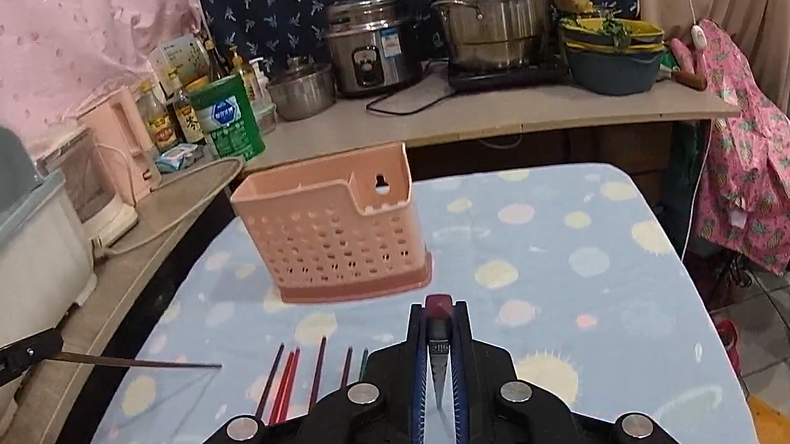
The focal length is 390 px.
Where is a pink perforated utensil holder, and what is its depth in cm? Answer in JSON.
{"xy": [336, 232], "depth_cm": 38.3}
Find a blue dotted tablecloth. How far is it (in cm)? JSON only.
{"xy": [563, 252], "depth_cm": 42.6}
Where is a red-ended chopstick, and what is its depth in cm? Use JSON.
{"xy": [438, 305], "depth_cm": 11.4}
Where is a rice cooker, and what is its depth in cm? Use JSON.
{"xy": [370, 49], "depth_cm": 89.7}
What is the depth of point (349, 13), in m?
0.860
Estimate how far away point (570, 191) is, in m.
0.527
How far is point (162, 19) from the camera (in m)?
0.883
